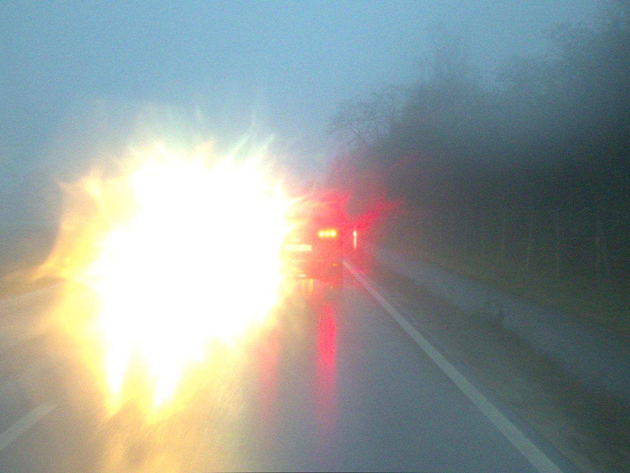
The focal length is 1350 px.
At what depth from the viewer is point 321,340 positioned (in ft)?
80.9

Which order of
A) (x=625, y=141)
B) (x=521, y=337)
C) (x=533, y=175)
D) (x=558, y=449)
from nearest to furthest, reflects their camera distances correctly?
(x=558, y=449)
(x=521, y=337)
(x=625, y=141)
(x=533, y=175)

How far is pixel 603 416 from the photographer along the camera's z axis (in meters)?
10.6

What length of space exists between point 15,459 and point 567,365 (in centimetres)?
690

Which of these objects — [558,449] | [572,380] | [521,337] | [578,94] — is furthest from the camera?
[578,94]

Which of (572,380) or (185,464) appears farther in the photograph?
(572,380)

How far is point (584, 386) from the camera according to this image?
12.4 metres

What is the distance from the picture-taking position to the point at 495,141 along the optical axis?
47864 mm

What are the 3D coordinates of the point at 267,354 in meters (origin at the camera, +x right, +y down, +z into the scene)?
(-0.87, 2.13, 24.68)

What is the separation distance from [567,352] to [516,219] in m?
33.0

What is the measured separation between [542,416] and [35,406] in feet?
12.9

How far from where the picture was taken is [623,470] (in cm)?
836

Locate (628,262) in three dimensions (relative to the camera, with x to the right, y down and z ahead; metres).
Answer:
(7.49, 0.62, 32.28)

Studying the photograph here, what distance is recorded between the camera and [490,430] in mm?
9882

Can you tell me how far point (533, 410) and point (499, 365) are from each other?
3130mm

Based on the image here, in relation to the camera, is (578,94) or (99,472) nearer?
(99,472)

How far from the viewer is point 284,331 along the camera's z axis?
24623mm

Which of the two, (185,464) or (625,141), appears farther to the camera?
(625,141)

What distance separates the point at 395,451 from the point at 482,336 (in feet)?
30.6

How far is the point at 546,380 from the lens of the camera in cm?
1321

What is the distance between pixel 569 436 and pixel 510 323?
818 cm

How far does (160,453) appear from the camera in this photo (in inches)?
341

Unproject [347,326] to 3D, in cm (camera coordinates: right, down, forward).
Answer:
(60, 164, 2473)
